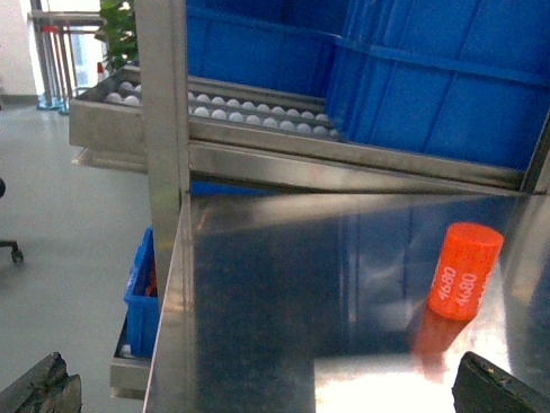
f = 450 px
The true length of the capacitor, not its pixel size, is nine centimetres.
